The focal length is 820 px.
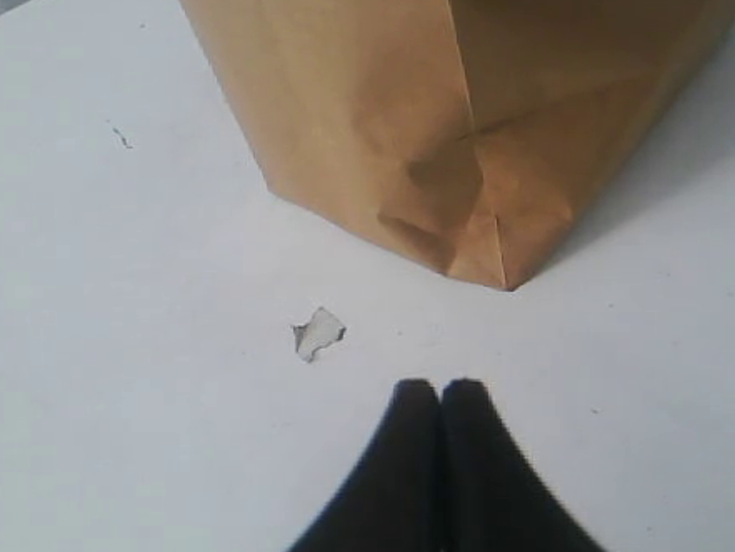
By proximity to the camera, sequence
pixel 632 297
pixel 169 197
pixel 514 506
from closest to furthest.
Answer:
pixel 514 506 → pixel 632 297 → pixel 169 197

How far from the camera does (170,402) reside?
0.326 m

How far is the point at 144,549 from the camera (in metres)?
0.287

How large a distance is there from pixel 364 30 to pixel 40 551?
0.208 meters

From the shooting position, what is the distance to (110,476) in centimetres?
31.2

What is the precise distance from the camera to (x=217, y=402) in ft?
1.046

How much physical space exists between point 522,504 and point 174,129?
1.352ft

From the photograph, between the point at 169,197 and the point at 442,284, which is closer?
the point at 442,284

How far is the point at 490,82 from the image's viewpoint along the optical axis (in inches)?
9.59

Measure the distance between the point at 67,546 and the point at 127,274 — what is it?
12.9 centimetres

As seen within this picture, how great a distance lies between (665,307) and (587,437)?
5.8cm

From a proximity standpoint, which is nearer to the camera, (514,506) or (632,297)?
(514,506)

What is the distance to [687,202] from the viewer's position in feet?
1.025

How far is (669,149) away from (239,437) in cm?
20.7

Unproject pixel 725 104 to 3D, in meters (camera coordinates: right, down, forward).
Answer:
(0.154, -0.074, 0.342)

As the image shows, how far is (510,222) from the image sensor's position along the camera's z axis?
285 millimetres

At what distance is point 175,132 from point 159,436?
0.658ft

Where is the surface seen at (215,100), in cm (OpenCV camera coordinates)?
(-8.6, -10.0, 47.0)

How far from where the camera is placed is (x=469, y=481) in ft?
0.291

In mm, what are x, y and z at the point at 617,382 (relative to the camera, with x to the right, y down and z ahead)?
(83, 36, 271)

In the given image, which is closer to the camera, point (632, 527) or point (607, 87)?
point (632, 527)

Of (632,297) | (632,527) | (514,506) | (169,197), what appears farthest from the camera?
(169,197)

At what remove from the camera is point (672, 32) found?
0.320 meters
